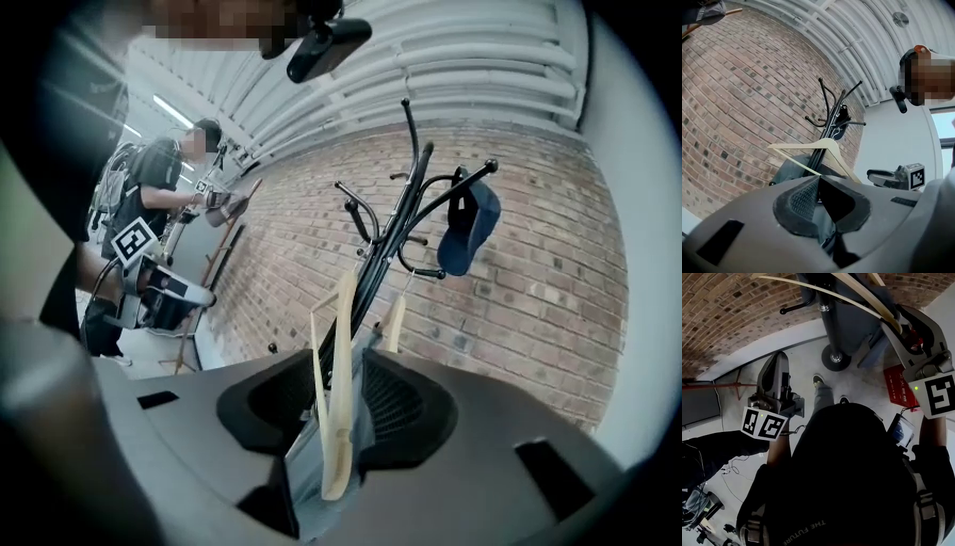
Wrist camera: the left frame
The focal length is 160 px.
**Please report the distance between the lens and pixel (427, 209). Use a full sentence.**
Seen from the camera, pixel (427, 209) lies at a depth of 26.3 centimeters.

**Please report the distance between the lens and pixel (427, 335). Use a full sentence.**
Seen from the camera, pixel (427, 335) lies at a depth of 45.8 centimeters.

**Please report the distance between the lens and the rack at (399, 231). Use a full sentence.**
Seen from the camera, the rack at (399, 231) lies at a depth of 31.1 centimeters.

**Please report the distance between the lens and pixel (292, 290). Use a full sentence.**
Seen from the camera, pixel (292, 290) lies at a depth of 84.2 centimeters.

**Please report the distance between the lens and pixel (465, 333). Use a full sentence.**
Seen from the camera, pixel (465, 333) lies at a depth of 40.1 centimeters.

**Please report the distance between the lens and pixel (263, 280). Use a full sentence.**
Seen from the camera, pixel (263, 280) lies at a depth of 103.0 centimeters.

